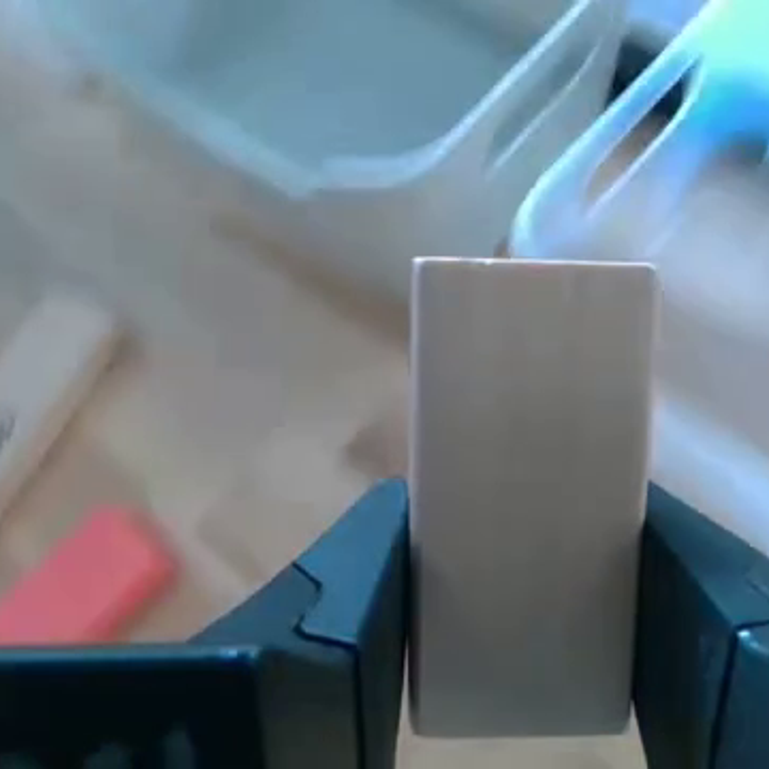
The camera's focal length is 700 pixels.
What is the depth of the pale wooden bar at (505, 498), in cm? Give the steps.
Real size ~ 2.9 cm
Endpoints: (410, 497), (643, 500)
Size in pixels = sqrt((643 - 410)**2 + (500 - 497)**2) = 233 px
Distance from the camera = focal length * real size / size in pixels = 700 * 2.9 / 233 = 8.7 cm
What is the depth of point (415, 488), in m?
0.086
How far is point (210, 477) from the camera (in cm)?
24.4
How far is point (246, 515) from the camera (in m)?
0.236
